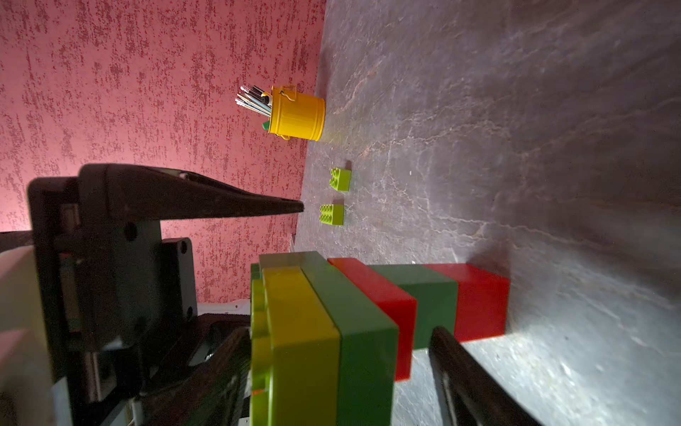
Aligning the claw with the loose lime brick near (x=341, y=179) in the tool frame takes 3 mm right and 40 mm down.
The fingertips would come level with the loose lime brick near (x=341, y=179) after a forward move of 285 mm.
